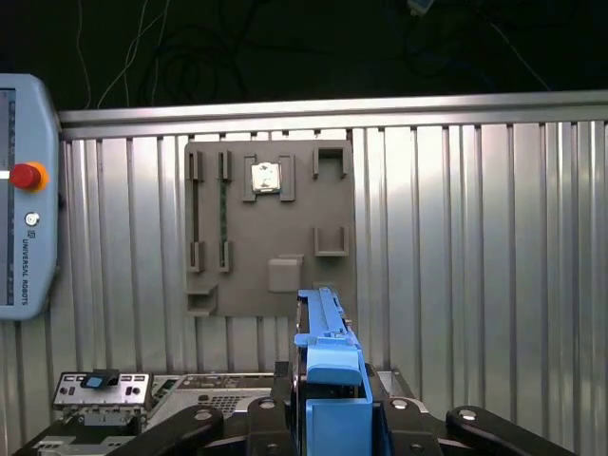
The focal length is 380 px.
Input: Is it the case that the point at (191,32) is closer to the camera than the blue-railed disk at pixel (321,328)? Format: JSON
Output: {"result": false}
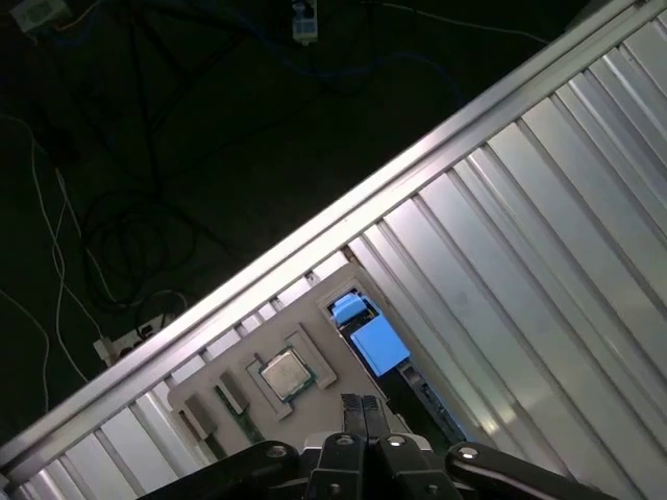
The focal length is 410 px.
Input: Is it the case that the point at (17,329) is closer to the camera than the point at (609,416)? Format: JSON
Output: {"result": false}
